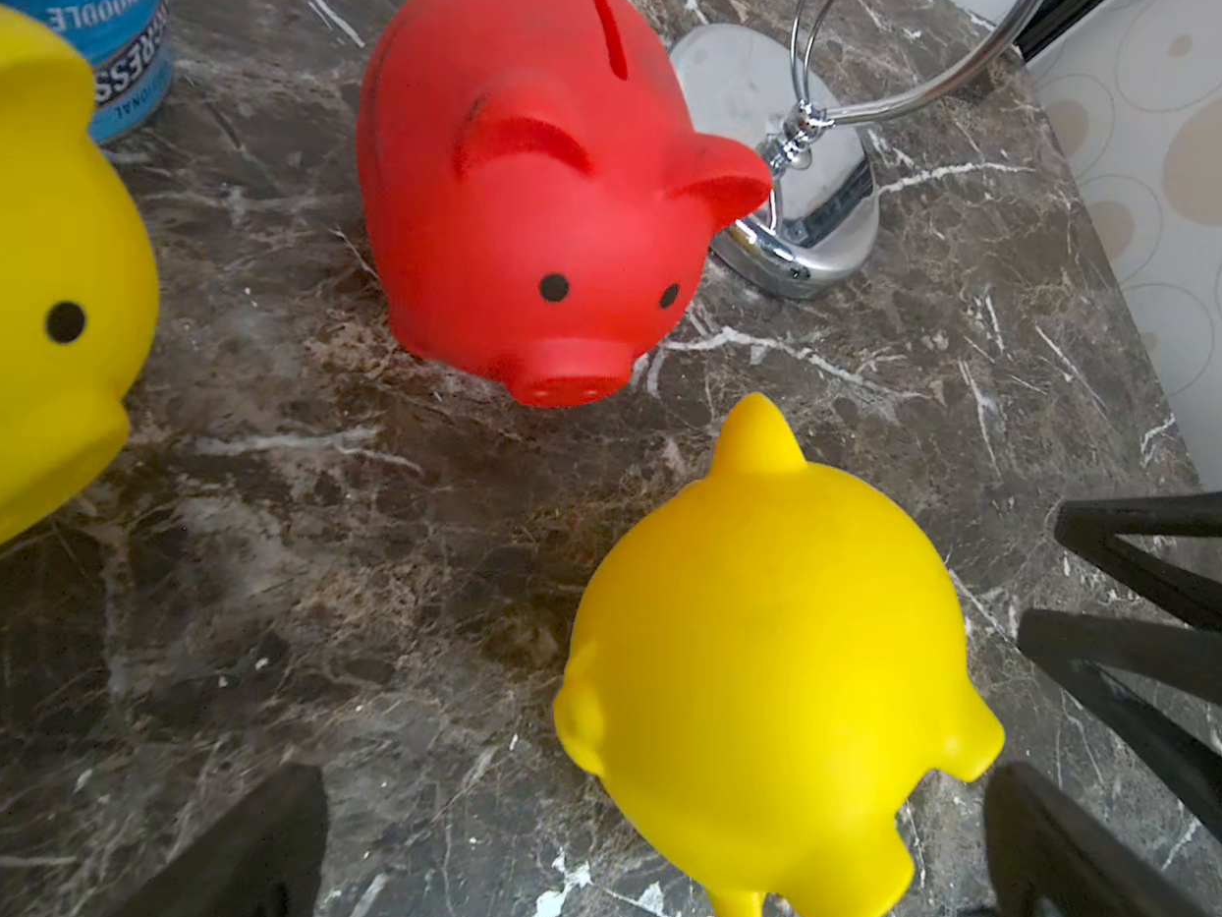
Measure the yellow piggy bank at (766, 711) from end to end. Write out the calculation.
Physical size ~ 10.1 cm
Edge pixels: (651, 842), (923, 533)
Size in the image = sqrt((923 - 651)**2 + (842 - 533)**2) = 412 px
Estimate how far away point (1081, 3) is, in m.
0.644
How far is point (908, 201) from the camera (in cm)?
43.6
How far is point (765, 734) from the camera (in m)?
0.144
